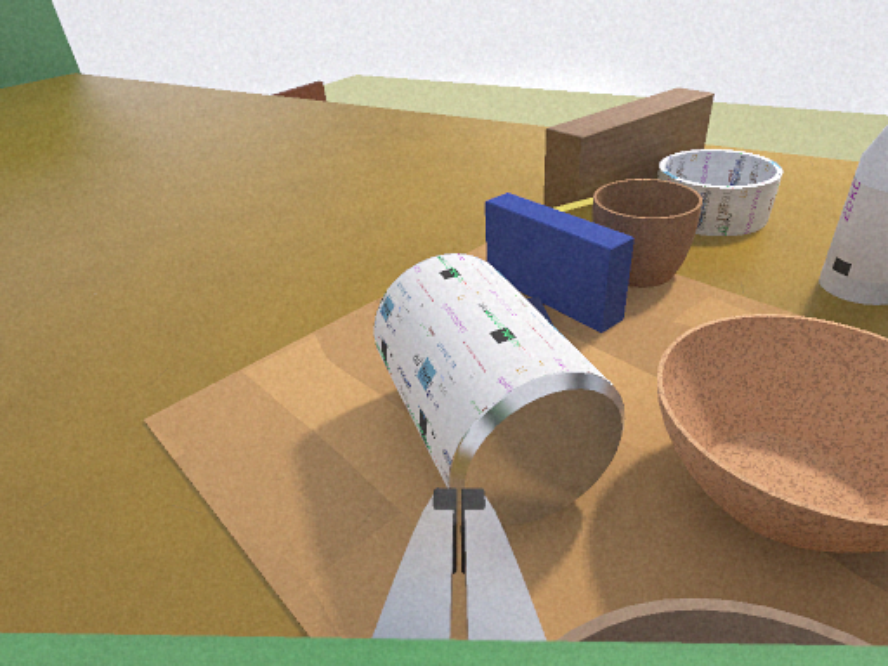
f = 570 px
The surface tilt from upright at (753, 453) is 90°.
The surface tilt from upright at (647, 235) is 2°.
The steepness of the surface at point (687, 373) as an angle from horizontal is 66°.
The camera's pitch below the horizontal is 35°.
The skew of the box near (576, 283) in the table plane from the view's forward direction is 36°.
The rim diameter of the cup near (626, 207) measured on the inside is 2.4 inches.
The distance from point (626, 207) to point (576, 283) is 4.0 inches.
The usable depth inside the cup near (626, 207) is 1.9 inches.
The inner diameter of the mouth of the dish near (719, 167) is 3.1 inches.
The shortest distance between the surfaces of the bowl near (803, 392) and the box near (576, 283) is 2.7 inches.
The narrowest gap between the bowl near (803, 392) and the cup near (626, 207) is 3.9 inches.
